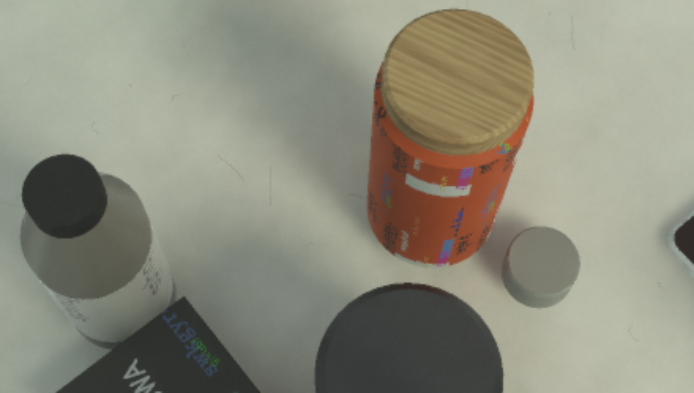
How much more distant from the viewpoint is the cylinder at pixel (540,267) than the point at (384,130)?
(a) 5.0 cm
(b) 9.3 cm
b
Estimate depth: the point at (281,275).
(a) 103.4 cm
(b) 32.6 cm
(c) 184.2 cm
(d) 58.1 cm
d
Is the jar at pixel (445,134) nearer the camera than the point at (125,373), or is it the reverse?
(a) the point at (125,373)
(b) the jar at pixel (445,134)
b
